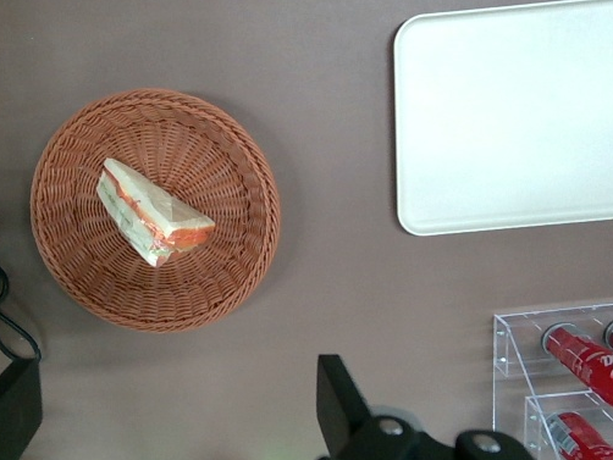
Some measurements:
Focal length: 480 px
Input: In this image, is the round reddish-brown basket at (79, 259) narrower than 44cm? (yes/no)
Output: yes
Input: The cream tray at (519, 111) is how far from the camera, in centimetres? Number only.
Output: 56.8
Input: Compare the round reddish-brown basket at (79, 259) with the sandwich at (153, 210): which one is closer to the camera?
Output: sandwich
